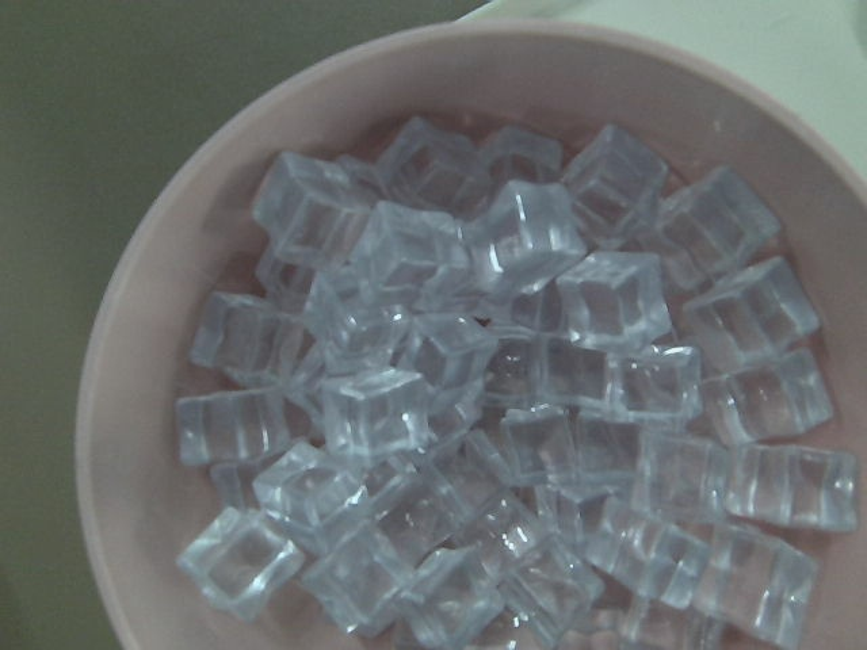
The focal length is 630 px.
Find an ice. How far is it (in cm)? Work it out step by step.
Pixel: (241, 558)
Edges: (206, 528), (272, 592)
Size in pixels = √((272 − 206)² + (592 − 528)²) = 92 px
Physical size ≈ 2.5 cm
Depth = focal length × physical size / size in pixels = 630 × 2.5 / 92 = 17.1 cm
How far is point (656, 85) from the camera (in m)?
0.140
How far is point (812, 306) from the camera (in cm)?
16.2
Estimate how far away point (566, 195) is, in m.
0.162
